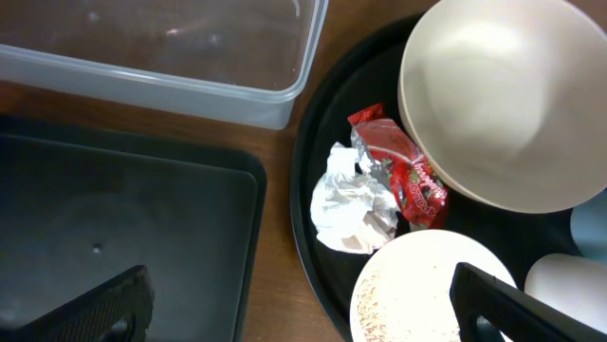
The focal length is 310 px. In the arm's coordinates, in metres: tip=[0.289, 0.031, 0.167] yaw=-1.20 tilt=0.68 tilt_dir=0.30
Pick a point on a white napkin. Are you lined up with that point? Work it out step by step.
White napkin: pixel (353, 207)
Going straight down, the gripper lands at: (291, 254)
Gap right in the image ~ 0.046 m
Gap up in the image ~ 0.037 m
Image right, in the arm's axes = (cos(yaw), sin(yaw)) = (cos(-1.20), sin(-1.20)) = (0.362, -0.932)
Image up, in the arm's axes = (-sin(yaw), cos(yaw)) = (0.932, 0.362)
Move = gap right * image right + gap up * image up = 0.046 * (0.362, -0.932) + 0.037 * (0.932, 0.362) = (0.051, -0.029) m
New position = tip + move = (0.289, 0.031) + (0.051, -0.029) = (0.340, 0.002) m
Length of the move = sqrt(0.051**2 + (-0.029)**2) = 0.059 m
Lined up (within 0.02 m)? 0.059 >= 0.02, so no
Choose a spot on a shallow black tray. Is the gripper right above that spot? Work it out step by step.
Shallow black tray: pixel (522, 237)
Going straight down, the gripper lands at: (291, 254)
Gap right in the image ~ 0.210 m
Gap up in the image ~ 0.016 m
Image right, in the arm's axes = (cos(yaw), sin(yaw)) = (cos(-1.20), sin(-1.20)) = (0.362, -0.932)
Image up, in the arm's axes = (-sin(yaw), cos(yaw)) = (0.932, 0.362)
Move = gap right * image right + gap up * image up = 0.210 * (0.362, -0.932) + 0.016 * (0.932, 0.362) = (0.091, -0.190) m
New position = tip + move = (0.289, 0.031) + (0.091, -0.190) = (0.380, -0.159) m
Length of the move = sqrt(0.091**2 + (-0.190)**2) = 0.211 m
Lined up (within 0.02 m)? 0.211 >= 0.02, so no
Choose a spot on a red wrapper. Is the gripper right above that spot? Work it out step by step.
Red wrapper: pixel (415, 184)
Going straight down, the gripper lands at: (291, 254)
Gap right in the image ~ 0.099 m
Gap up in the image ~ 0.056 m
Image right, in the arm's axes = (cos(yaw), sin(yaw)) = (cos(-1.20), sin(-1.20)) = (0.362, -0.932)
Image up, in the arm's axes = (-sin(yaw), cos(yaw)) = (0.932, 0.362)
Move = gap right * image right + gap up * image up = 0.099 * (0.362, -0.932) + 0.056 * (0.932, 0.362) = (0.088, -0.072) m
New position = tip + move = (0.289, 0.031) + (0.088, -0.072) = (0.377, -0.041) m
Length of the move = sqrt(0.088**2 + (-0.072)**2) = 0.114 m
Lined up (within 0.02 m)? 0.114 >= 0.02, so no
